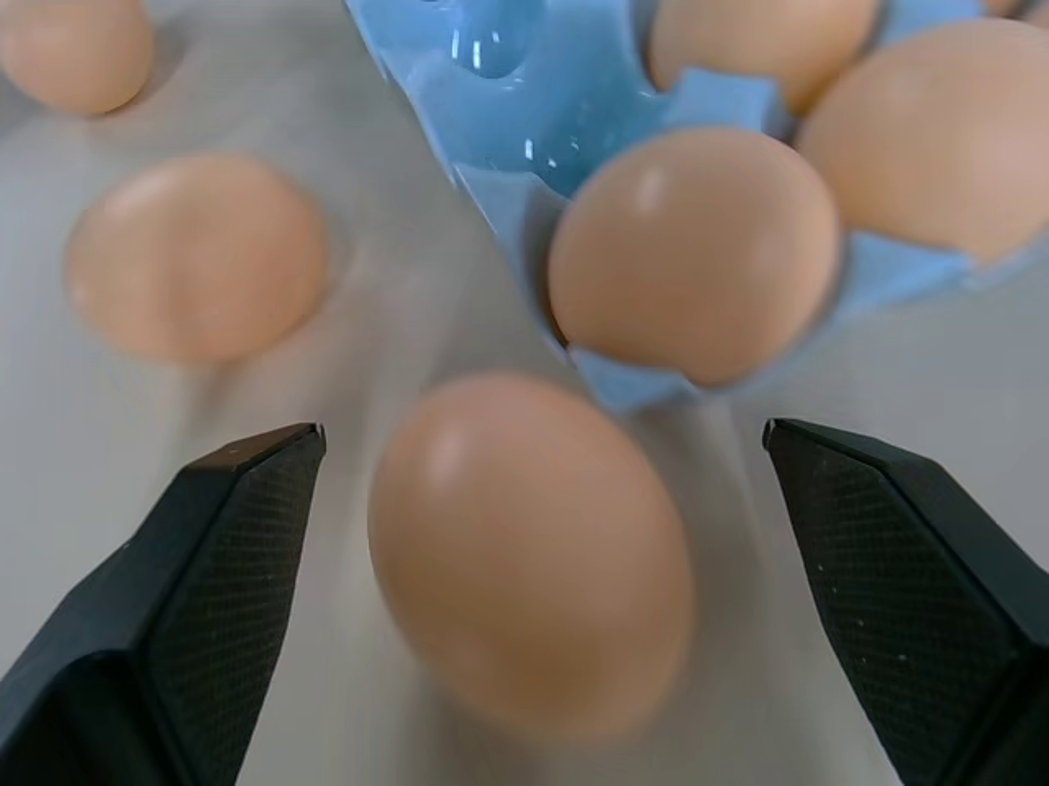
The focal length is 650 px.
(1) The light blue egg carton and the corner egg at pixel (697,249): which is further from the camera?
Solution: light blue egg carton
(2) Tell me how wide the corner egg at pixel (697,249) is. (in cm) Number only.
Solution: 3.9
